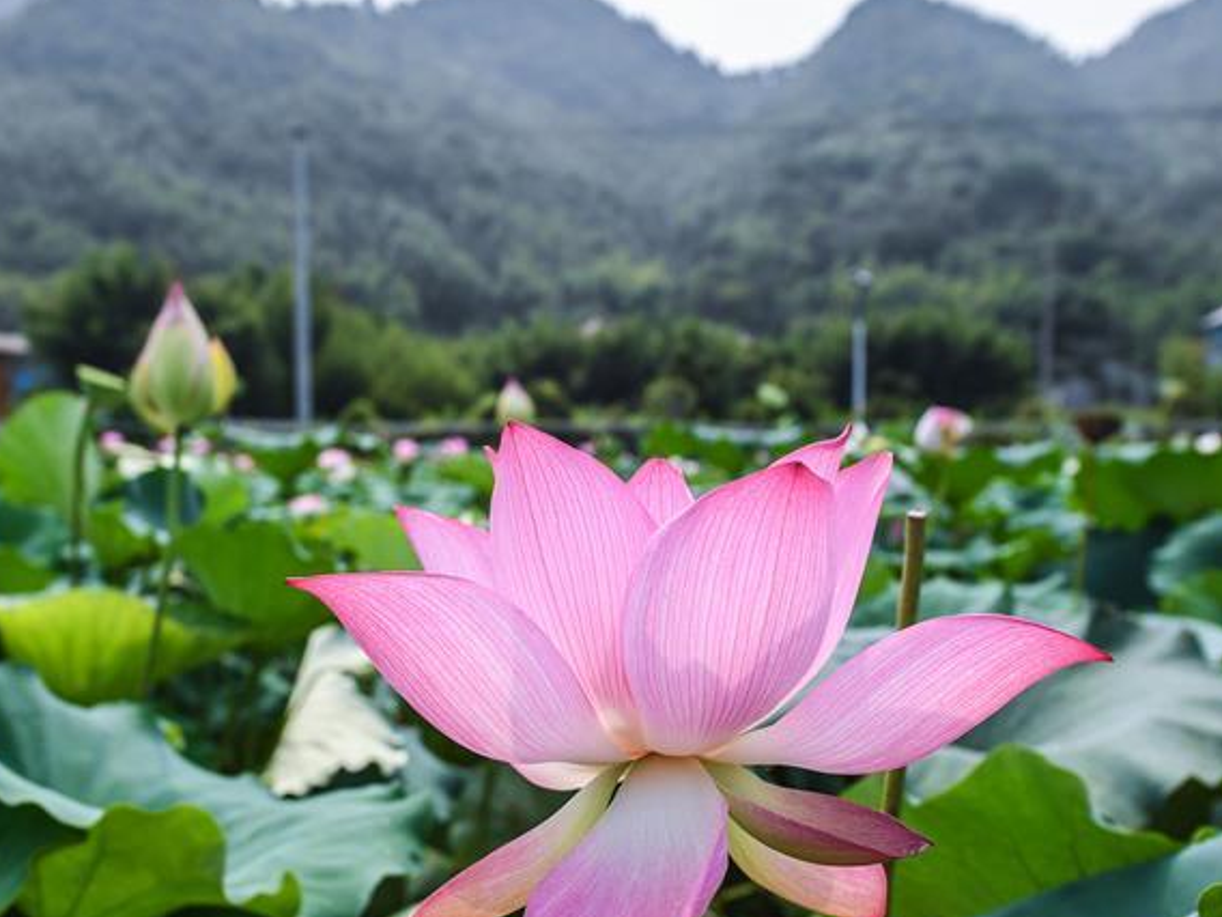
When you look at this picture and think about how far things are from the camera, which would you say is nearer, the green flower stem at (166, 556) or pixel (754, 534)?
pixel (754, 534)
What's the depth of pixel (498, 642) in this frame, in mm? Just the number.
954
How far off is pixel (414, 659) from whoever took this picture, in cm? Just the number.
95.4
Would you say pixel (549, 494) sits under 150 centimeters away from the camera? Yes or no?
yes
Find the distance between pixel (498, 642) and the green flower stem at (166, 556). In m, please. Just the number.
0.324
